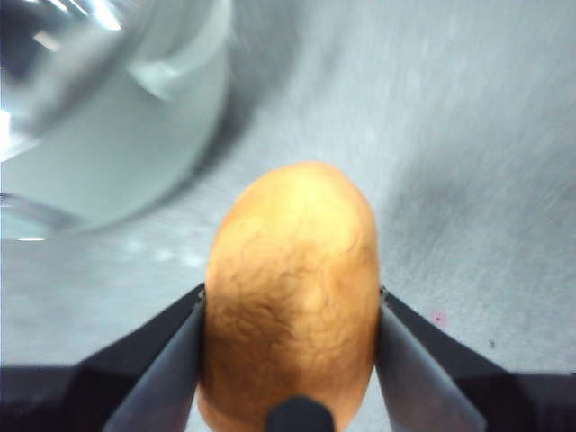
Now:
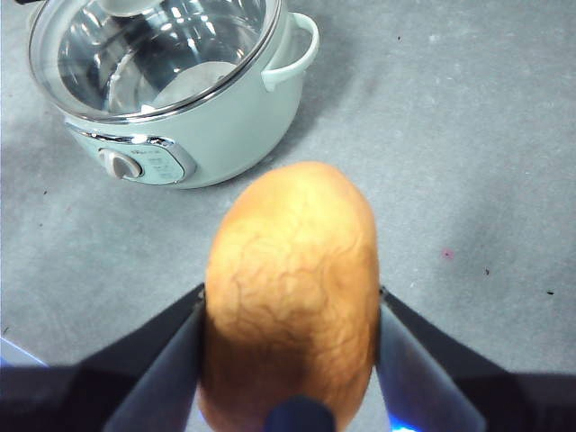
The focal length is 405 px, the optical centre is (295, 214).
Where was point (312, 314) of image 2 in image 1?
moved
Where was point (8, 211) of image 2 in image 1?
out of view
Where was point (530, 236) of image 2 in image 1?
[549, 290]
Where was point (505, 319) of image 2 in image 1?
hidden
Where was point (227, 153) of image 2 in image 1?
[110, 190]
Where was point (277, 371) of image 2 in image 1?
moved
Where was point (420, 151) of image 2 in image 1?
[400, 162]
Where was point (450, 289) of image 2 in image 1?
hidden
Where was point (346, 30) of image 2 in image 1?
out of view
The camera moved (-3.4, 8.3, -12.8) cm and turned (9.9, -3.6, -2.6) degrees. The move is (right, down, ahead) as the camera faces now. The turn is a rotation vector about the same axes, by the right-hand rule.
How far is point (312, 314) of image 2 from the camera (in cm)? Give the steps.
Same point in image 1: it moved, so can't triangulate
Depth by eye ≈ 9.5 cm
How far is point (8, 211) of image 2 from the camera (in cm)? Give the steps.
Same point in image 1: out of view, so can't triangulate
Depth by eye ≈ 47.1 cm
